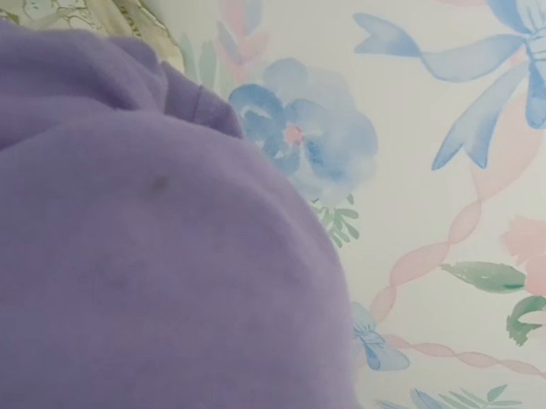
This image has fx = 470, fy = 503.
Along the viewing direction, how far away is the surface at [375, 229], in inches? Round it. 20 in
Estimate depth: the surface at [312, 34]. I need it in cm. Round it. 39 cm
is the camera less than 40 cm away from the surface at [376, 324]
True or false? False
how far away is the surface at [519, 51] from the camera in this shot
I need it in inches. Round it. 13 in
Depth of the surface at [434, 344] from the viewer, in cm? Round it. 60 cm
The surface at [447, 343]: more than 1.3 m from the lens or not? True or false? False
